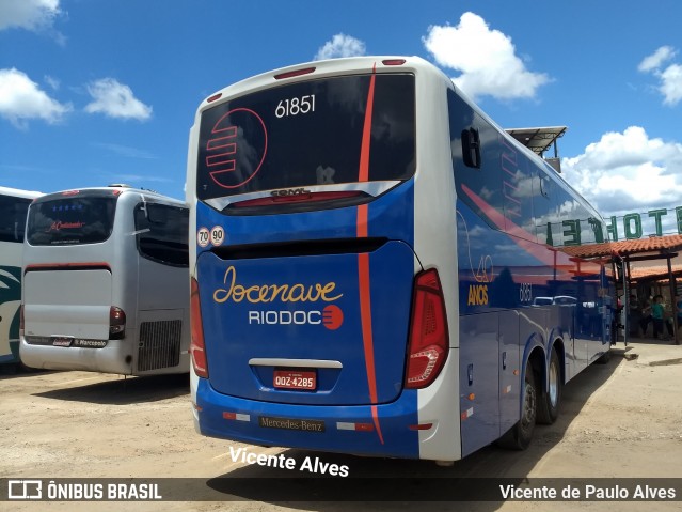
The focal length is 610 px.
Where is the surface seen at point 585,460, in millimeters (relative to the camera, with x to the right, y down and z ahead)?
(2488, 2075, 6178)

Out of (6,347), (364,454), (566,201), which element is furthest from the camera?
(6,347)

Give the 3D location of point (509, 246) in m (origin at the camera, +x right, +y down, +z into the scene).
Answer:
(1.64, -0.09, 5.92)

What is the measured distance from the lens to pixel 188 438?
7177 mm

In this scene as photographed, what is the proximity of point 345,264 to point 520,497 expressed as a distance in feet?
8.11

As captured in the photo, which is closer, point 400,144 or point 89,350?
point 400,144

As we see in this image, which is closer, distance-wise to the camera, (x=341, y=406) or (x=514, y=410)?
(x=341, y=406)

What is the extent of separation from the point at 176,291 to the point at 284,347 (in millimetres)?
5952

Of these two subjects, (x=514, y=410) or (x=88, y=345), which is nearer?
(x=514, y=410)

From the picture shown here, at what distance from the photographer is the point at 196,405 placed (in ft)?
17.4

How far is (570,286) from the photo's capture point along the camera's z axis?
29.1ft

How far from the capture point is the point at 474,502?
491 centimetres

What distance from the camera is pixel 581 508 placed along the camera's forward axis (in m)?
4.83

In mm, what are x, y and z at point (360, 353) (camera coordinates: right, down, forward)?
(144, 725, 4535)

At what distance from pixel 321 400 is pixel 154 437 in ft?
11.6

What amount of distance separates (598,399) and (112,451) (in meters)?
7.28

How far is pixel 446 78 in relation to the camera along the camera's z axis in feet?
15.8

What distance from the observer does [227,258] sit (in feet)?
17.0

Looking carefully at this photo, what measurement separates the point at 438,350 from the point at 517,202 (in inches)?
106

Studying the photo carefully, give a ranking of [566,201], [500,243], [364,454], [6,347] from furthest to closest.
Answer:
1. [6,347]
2. [566,201]
3. [500,243]
4. [364,454]

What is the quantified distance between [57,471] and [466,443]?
13.2ft

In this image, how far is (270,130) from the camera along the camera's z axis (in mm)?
5141

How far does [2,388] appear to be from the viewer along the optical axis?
11.0 metres
